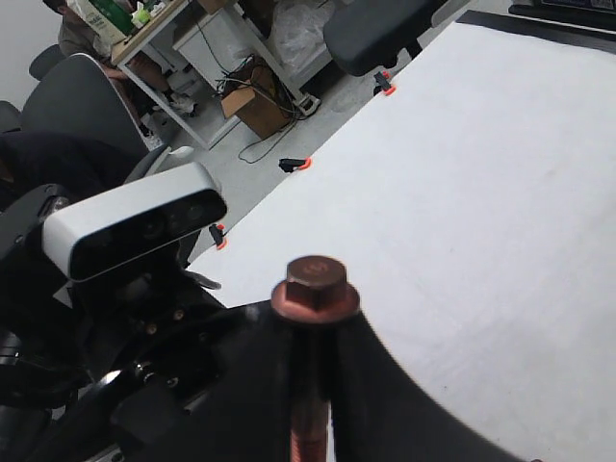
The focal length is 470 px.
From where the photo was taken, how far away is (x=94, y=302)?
0.708 ft

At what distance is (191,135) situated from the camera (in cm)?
298.0

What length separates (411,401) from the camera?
7.2 cm

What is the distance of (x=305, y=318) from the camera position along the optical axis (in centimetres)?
9.5

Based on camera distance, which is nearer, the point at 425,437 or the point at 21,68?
the point at 425,437

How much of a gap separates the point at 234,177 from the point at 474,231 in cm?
220.1

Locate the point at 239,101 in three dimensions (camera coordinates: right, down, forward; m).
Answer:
(-0.374, -0.552, 2.400)

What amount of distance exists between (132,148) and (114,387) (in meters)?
1.432

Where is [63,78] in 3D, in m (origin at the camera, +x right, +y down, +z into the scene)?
(-0.860, -0.452, 1.634)

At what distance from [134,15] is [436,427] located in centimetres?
309.0

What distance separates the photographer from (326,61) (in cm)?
242.2

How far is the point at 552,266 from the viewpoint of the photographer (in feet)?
1.214

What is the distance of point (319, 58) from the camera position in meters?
2.398

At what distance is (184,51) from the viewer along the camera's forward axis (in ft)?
8.947

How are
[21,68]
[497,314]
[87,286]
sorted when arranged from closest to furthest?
[87,286], [497,314], [21,68]

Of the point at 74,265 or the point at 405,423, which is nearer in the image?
the point at 405,423

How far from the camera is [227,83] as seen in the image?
2.542m

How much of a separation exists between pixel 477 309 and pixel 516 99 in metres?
0.251

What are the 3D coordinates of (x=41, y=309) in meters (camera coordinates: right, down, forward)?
(-0.131, 0.048, 0.229)

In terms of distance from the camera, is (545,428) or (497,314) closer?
(545,428)

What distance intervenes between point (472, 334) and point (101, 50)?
337.1 centimetres

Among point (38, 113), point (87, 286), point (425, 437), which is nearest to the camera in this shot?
point (425, 437)
